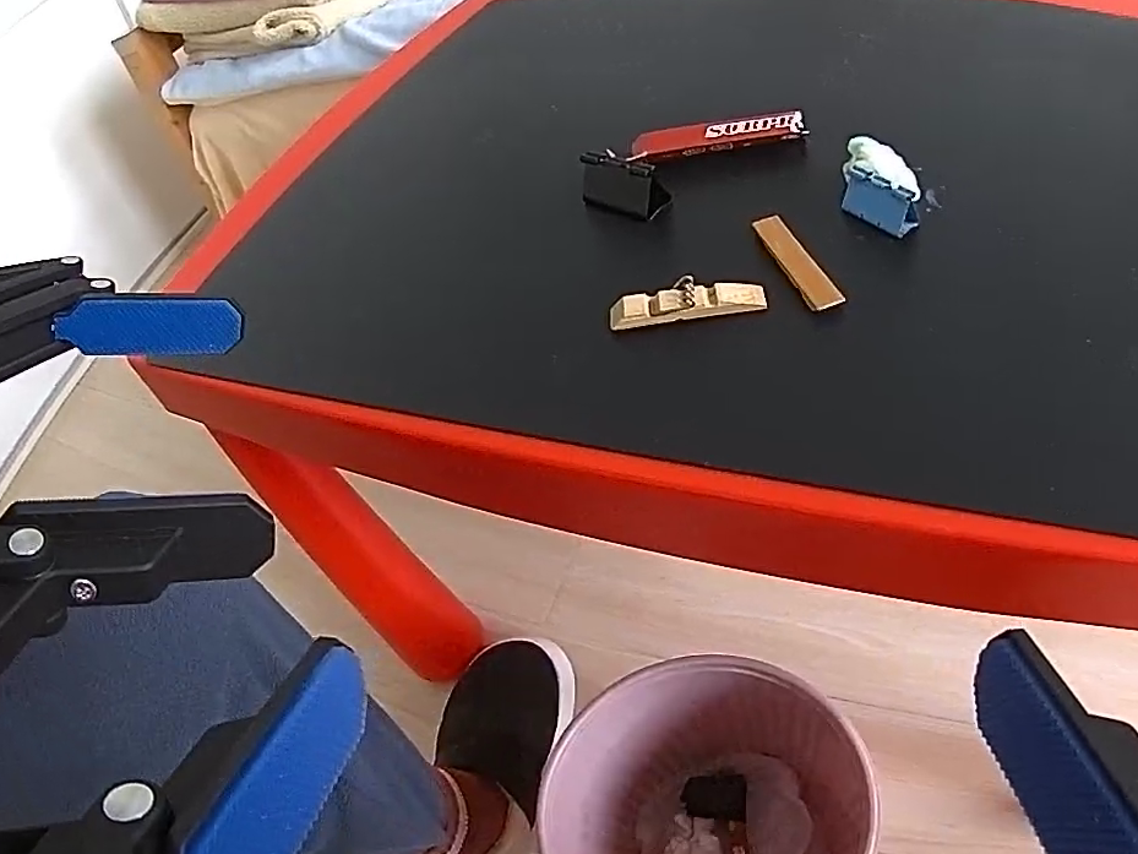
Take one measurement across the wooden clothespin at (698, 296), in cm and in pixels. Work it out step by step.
True span ~ 5.7 cm
Edge pixels: (612, 309), (761, 287)
Span in pixels = sqrt((761 - 612)**2 + (309 - 287)**2) = 151 px
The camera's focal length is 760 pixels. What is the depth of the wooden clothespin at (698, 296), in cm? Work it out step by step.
Distance from the camera = focal length * true span / span in pixels = 760 * 5.7 / 151 = 28.7 cm
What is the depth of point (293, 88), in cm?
80.9
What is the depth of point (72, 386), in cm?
116.7
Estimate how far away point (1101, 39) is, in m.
0.387
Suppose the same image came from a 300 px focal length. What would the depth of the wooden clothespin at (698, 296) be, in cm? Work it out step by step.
Distance from the camera = focal length * true span / span in pixels = 300 * 5.7 / 151 = 11.3 cm
